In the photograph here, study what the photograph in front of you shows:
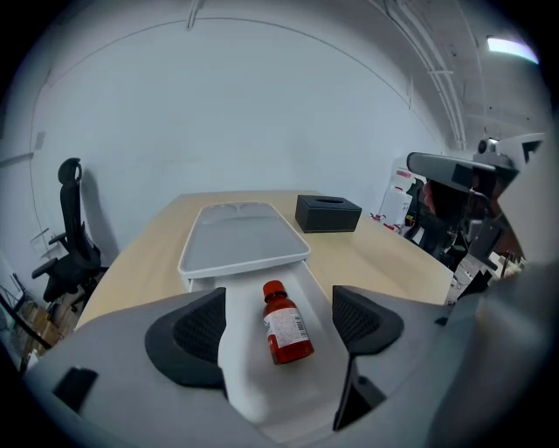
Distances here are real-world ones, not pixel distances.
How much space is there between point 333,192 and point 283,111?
2.726 feet

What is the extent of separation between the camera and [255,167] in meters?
0.885

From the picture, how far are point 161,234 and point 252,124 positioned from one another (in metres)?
0.829

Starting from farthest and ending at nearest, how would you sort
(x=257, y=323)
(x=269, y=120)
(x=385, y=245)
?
1. (x=269, y=120)
2. (x=385, y=245)
3. (x=257, y=323)

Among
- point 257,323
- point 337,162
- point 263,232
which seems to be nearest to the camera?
point 257,323

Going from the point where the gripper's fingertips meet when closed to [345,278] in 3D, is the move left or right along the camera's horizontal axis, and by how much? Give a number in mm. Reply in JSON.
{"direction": "right", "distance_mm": 129}

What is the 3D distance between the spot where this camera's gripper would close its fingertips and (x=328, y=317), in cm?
9.2

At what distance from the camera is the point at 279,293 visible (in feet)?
0.532

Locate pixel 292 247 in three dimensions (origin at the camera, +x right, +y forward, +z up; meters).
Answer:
(0.018, 0.210, -0.038)

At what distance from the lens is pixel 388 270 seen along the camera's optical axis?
27.3 centimetres

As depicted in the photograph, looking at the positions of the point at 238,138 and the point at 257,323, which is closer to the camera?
the point at 257,323

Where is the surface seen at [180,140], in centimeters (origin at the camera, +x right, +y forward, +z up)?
(-63.3, 62.7, 52.5)

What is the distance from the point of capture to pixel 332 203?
41.9 cm

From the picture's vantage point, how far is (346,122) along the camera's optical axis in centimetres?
92.1

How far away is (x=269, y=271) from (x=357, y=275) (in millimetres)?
197

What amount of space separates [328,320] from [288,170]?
99.1cm

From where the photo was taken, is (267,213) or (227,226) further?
(267,213)

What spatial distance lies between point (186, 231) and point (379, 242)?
638 millimetres

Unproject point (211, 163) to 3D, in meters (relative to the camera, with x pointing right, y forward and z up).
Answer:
(-0.457, 0.769, 0.402)

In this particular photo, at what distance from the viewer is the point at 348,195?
1310 mm

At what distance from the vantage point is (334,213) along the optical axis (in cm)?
40.0

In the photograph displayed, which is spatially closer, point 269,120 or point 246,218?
point 246,218

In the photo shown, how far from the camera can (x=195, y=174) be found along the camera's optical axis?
762 mm

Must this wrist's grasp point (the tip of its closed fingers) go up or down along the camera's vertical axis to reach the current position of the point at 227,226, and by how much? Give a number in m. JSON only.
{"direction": "up", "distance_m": 0.049}

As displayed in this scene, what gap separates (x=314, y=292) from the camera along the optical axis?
0.174 m

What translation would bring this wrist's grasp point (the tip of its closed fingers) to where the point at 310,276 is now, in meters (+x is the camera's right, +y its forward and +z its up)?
(0.035, 0.072, -0.023)

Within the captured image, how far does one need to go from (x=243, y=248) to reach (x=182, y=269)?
0.290 ft
